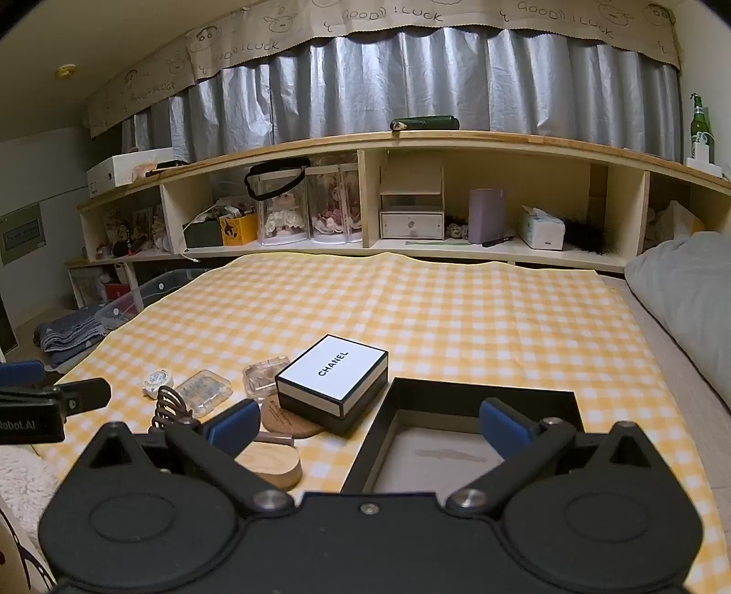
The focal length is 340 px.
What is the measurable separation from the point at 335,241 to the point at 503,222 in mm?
458

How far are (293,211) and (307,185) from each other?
0.09 meters

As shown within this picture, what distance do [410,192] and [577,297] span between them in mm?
481

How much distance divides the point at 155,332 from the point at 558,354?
0.71 meters

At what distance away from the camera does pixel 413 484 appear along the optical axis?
11.93 inches

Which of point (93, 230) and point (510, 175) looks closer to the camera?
point (510, 175)

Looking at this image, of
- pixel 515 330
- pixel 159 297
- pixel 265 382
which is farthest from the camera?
pixel 159 297

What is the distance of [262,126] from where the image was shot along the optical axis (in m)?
1.06

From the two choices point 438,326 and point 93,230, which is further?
point 93,230

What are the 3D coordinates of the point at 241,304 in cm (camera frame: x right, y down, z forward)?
(-26.8, -2.6, 65.6)

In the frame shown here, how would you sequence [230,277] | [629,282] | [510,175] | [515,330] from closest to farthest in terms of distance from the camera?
[515,330] < [629,282] < [230,277] < [510,175]

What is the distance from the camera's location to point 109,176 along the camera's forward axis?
0.87 meters

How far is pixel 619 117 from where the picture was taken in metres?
0.70

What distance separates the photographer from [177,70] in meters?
0.97

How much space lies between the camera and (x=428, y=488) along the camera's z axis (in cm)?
29.7

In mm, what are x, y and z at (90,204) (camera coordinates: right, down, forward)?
(-1213, -483, 1024)

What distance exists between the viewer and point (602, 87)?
0.69m

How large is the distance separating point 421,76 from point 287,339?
2.906 feet

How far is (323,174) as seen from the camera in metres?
0.87

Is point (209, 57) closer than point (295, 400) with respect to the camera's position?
No

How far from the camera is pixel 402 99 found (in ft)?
2.99

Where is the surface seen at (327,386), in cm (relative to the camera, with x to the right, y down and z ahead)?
(-5.1, 7.7, 37.2)

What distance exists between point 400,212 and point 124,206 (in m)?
1.35
